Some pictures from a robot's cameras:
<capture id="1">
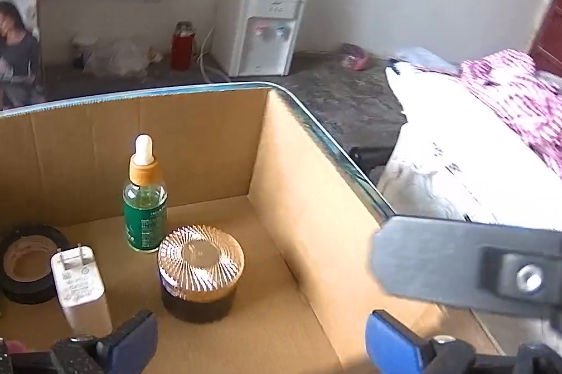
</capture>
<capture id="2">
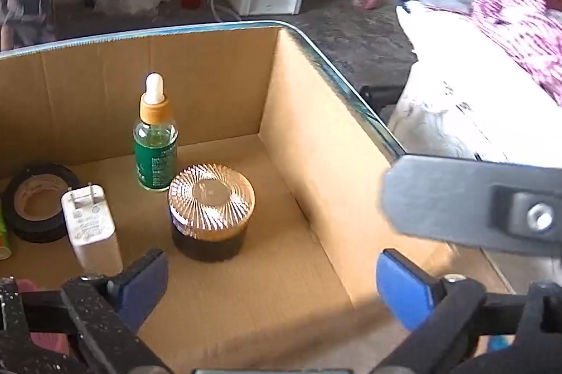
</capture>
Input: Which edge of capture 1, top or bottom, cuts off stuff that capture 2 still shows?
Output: bottom
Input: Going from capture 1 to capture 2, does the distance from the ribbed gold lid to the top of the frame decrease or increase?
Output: decrease
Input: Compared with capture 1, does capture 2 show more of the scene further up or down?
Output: down
